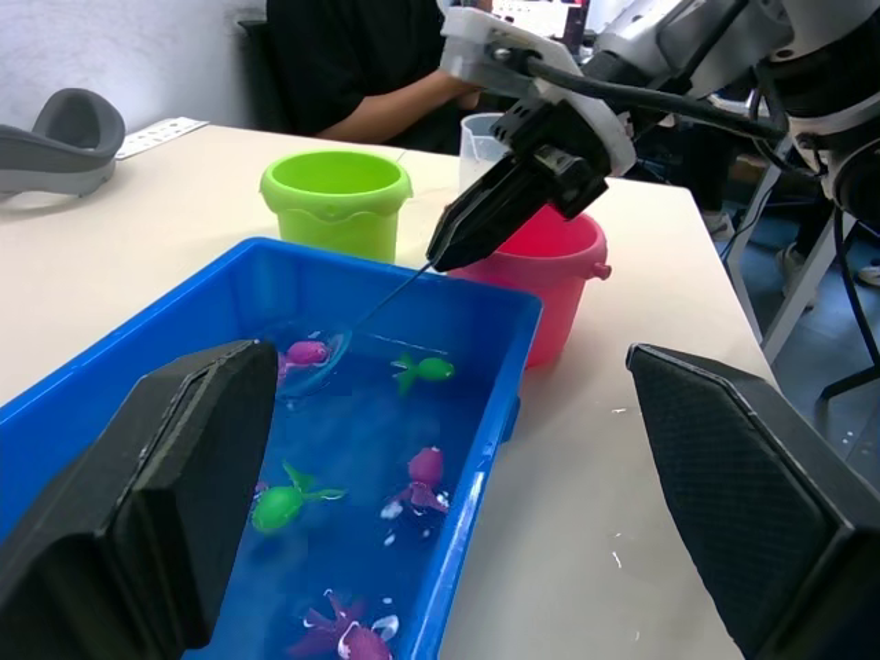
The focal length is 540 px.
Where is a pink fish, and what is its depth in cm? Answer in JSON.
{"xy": [426, 466], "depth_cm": 28.3}
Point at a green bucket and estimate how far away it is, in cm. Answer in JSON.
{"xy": [334, 200], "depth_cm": 40.0}
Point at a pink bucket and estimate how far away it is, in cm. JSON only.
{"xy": [547, 260], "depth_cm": 31.6}
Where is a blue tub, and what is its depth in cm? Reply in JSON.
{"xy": [267, 282], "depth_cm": 35.9}
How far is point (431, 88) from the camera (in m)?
0.980
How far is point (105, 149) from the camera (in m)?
0.620
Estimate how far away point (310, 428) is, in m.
0.316
